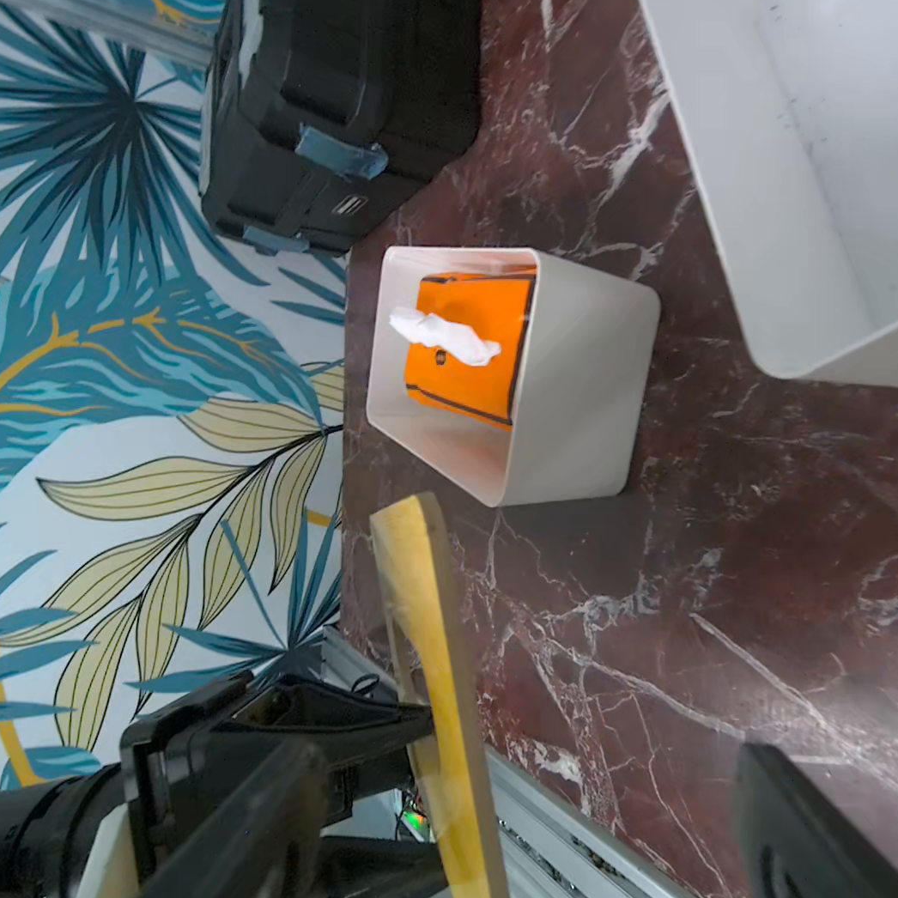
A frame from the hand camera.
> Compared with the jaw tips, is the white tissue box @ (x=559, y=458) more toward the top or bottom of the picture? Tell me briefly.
The white tissue box @ (x=559, y=458) is closer to the top edge than the jaw tips.
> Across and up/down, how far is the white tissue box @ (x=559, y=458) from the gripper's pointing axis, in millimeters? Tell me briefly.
It's 20 millimetres to the right and 62 millimetres down.
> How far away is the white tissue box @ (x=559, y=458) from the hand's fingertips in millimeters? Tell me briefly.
Distance is 232 millimetres.
